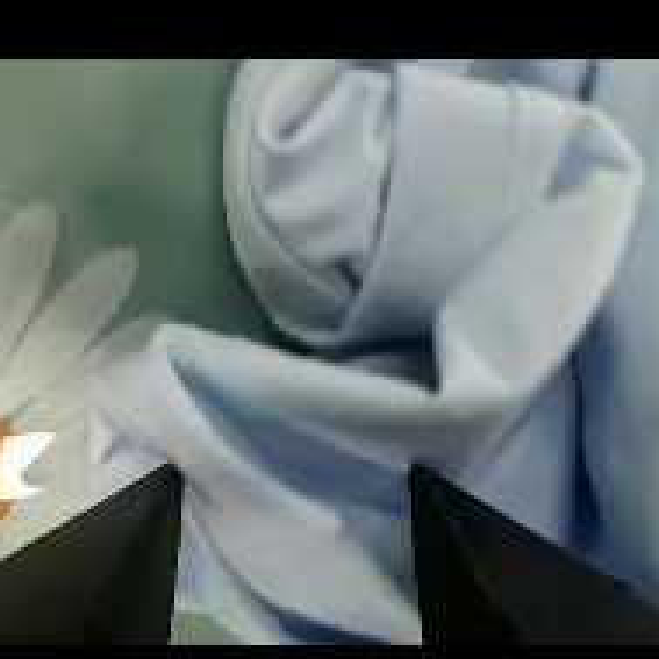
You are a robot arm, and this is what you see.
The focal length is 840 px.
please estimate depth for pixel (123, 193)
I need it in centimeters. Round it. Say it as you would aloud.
Seventeen centimetres.

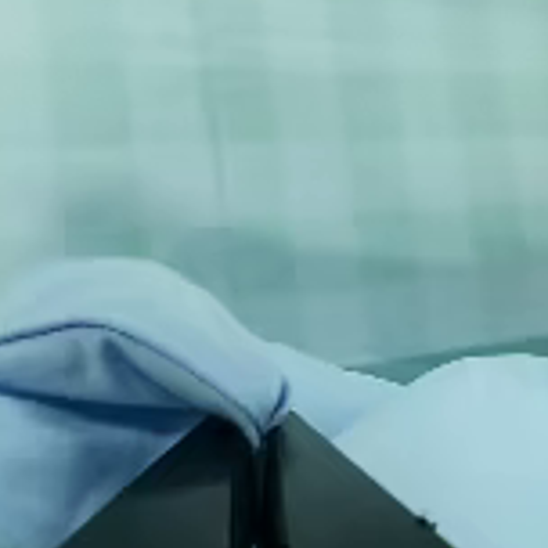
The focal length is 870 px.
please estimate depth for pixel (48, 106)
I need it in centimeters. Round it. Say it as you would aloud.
Thirty-nine centimetres.

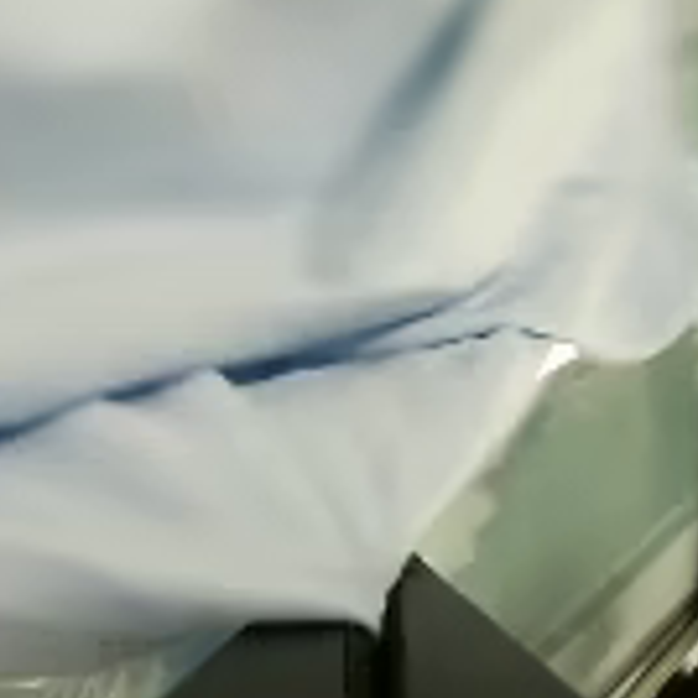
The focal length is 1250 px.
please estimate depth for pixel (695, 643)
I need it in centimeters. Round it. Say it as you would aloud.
Sixty-nine centimetres.

